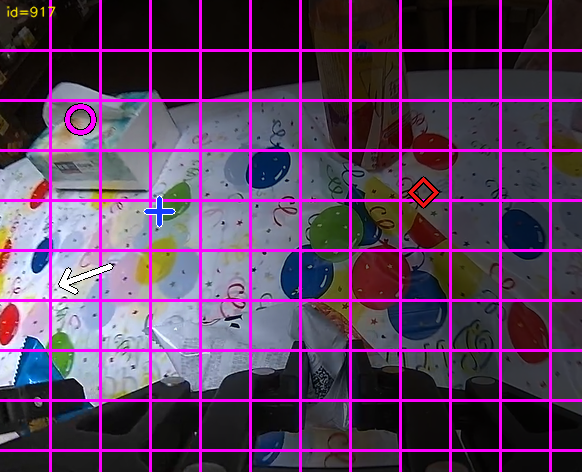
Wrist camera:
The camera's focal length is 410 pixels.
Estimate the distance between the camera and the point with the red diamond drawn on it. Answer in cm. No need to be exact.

33

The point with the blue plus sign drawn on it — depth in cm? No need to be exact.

39

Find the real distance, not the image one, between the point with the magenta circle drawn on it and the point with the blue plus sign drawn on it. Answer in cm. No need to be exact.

14

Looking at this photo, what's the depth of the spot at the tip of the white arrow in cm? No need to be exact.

38

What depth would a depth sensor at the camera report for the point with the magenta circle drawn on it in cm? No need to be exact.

39

